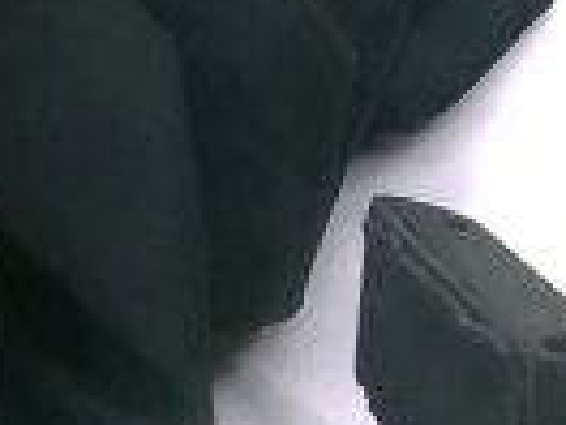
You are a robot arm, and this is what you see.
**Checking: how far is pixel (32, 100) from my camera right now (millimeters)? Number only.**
94

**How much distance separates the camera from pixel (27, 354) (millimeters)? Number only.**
102

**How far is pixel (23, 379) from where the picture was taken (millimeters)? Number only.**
102

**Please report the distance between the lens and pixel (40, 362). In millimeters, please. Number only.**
102

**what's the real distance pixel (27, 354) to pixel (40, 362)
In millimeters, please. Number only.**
2

